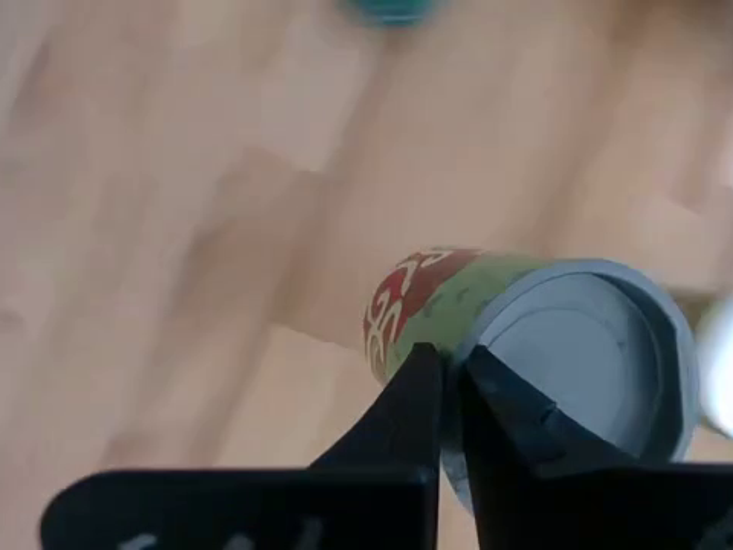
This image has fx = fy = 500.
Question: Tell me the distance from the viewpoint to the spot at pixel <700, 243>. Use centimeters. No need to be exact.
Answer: Its depth is about 30cm.

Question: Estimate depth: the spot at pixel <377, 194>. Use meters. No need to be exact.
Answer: Approximately 0.26m.

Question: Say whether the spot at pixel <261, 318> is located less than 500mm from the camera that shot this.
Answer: Yes.

